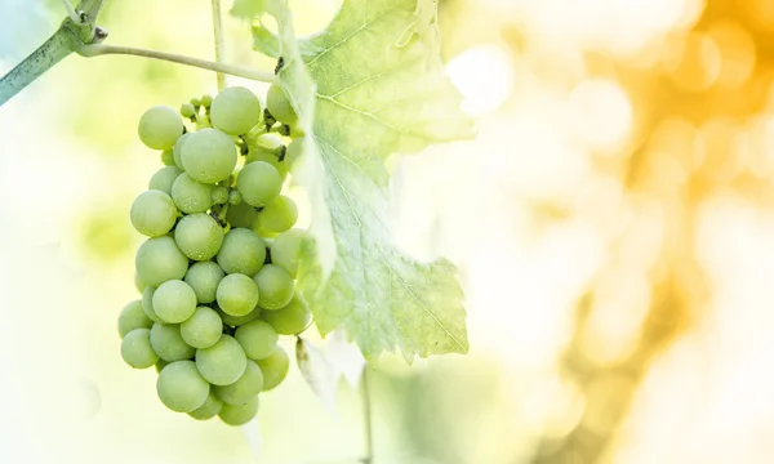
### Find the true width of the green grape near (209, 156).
16 mm

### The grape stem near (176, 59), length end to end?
60 mm

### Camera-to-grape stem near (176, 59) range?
368 mm

